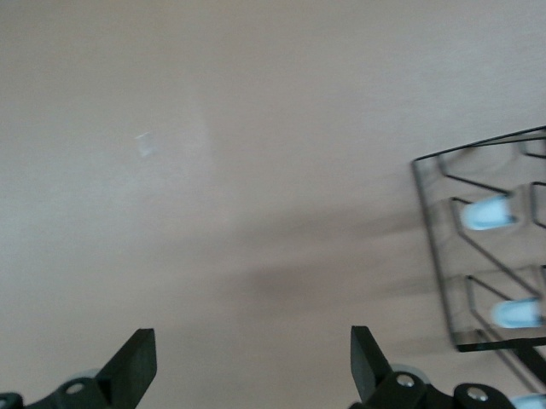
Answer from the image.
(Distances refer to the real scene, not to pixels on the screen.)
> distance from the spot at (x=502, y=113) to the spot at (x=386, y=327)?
Around 271 mm.
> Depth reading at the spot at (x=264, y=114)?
Around 401 mm.
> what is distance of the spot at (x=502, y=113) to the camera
Around 338 mm.
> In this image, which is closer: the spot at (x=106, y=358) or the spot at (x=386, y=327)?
The spot at (x=386, y=327).
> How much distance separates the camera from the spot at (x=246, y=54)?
Around 396 mm.
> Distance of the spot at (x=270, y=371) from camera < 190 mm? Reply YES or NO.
NO.
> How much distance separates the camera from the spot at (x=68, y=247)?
Around 510 mm.
